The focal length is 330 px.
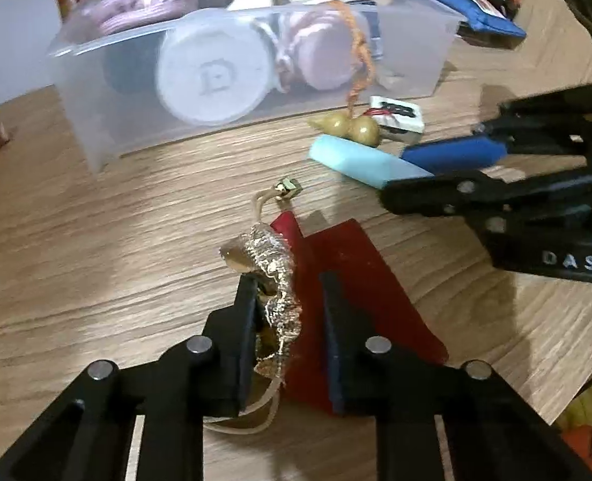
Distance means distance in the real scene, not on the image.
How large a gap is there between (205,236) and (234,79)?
0.279ft

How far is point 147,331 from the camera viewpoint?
0.392ft

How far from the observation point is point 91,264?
13.2cm

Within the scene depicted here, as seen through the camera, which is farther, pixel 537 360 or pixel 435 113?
pixel 435 113

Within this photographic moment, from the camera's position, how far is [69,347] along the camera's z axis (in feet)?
0.358

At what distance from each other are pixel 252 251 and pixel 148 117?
103mm

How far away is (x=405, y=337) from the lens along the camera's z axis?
0.391 ft

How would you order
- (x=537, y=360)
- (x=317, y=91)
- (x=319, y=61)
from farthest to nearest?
(x=317, y=91)
(x=319, y=61)
(x=537, y=360)

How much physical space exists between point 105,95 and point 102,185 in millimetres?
50

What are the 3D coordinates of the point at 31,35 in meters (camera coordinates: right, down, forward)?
(-0.225, -0.163, 0.169)

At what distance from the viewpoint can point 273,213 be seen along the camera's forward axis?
156 millimetres

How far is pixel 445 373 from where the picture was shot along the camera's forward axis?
72 millimetres

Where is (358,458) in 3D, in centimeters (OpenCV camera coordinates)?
(2.3, 8.0, 10.0)

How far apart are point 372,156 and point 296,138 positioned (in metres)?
0.050

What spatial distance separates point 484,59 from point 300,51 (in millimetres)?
282

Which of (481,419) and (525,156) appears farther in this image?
(525,156)

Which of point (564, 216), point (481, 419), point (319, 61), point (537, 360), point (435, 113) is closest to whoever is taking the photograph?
point (481, 419)

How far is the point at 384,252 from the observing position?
14.8 cm

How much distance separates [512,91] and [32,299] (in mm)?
417

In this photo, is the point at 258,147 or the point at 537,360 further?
the point at 258,147

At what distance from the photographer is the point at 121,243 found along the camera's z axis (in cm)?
13.9

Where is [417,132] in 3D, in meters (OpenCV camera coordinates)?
(0.076, -0.065, 0.188)

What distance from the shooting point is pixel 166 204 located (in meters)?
0.154
